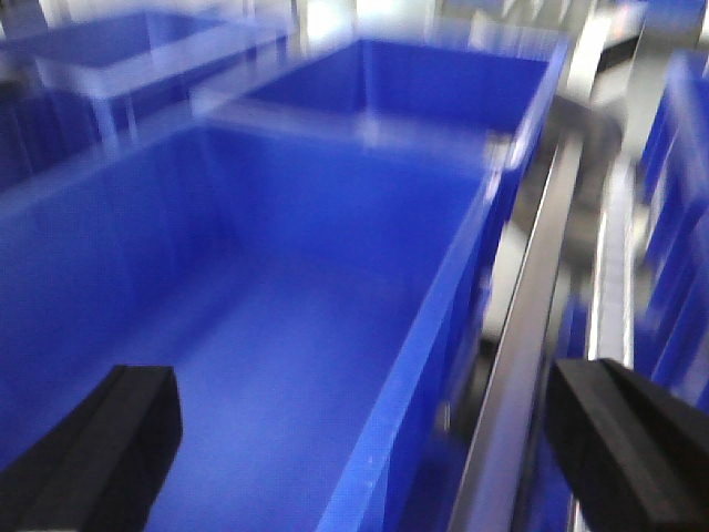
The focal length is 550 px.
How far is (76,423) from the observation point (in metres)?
0.095

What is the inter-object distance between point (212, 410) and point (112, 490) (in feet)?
1.274

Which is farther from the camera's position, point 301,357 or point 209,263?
point 209,263

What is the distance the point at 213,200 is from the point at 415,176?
0.228m

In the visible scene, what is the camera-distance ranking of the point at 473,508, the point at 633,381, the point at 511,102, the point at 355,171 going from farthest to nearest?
the point at 511,102, the point at 355,171, the point at 473,508, the point at 633,381

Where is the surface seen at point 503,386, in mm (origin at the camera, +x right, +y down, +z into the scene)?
(124, 116, 458)

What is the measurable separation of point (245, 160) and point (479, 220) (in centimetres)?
26.3

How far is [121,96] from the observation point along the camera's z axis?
0.604 m

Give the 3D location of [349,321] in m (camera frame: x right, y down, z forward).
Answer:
(-0.005, 0.072, 0.526)

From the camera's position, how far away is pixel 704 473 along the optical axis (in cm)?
7.8

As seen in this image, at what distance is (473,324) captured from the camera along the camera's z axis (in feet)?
1.621

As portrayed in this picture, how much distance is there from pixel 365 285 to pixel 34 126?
1.507 ft

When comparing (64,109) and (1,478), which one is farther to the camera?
(64,109)

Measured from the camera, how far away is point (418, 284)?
1.886 feet

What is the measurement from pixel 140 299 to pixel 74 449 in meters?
0.466

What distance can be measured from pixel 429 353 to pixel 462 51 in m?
0.734

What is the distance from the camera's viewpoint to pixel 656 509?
0.077 metres

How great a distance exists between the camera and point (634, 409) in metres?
0.099

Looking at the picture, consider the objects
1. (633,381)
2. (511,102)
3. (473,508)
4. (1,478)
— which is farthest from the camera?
(511,102)

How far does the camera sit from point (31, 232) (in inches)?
16.19

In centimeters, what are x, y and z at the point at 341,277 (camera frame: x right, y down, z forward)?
(-1.3, 3.1, 55.8)

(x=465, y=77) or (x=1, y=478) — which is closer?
(x=1, y=478)

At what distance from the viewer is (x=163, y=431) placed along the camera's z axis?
0.108 meters
